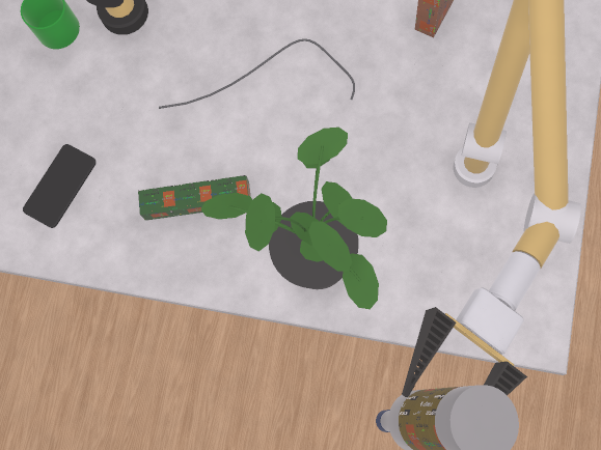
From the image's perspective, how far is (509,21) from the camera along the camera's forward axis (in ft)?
3.518

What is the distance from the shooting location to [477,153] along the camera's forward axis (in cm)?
130.4

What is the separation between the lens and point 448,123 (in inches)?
57.78

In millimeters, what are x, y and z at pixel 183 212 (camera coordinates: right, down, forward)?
(-205, -23, 1443)

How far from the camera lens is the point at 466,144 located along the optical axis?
1.300 m

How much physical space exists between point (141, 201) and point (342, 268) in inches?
18.58

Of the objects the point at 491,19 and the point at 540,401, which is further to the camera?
the point at 540,401

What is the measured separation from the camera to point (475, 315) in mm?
1006

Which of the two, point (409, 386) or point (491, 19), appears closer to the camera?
point (409, 386)

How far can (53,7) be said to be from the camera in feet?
5.157

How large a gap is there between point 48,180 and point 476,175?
2.496 ft

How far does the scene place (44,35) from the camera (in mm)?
1514

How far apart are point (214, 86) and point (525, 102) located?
563 millimetres

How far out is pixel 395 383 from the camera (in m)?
2.266

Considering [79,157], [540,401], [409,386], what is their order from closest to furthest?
[409,386], [79,157], [540,401]

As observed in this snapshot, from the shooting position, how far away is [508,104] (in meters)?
1.200

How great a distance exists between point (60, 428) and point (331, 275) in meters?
1.343

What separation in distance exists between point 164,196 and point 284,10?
425 millimetres

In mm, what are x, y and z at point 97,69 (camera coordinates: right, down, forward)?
(-381, -291, 1548)

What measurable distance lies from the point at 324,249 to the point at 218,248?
373mm

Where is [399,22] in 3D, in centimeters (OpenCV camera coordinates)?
(18.2, -37.5, 152.5)

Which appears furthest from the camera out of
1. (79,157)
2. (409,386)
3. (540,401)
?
(540,401)
